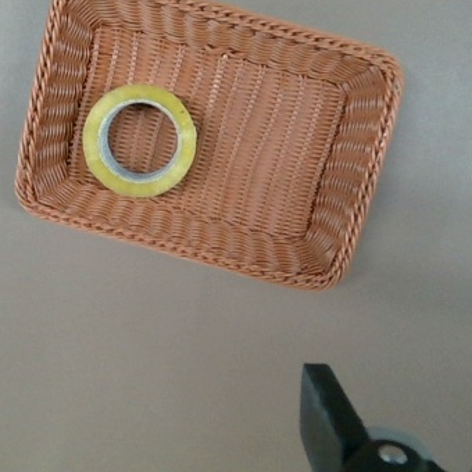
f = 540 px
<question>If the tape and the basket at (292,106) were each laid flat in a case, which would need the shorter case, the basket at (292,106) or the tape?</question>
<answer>The tape.</answer>
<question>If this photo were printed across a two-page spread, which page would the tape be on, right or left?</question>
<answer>Left.</answer>
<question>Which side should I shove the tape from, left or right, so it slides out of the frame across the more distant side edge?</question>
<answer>Left.</answer>
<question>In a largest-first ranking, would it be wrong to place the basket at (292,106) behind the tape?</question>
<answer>Yes.</answer>
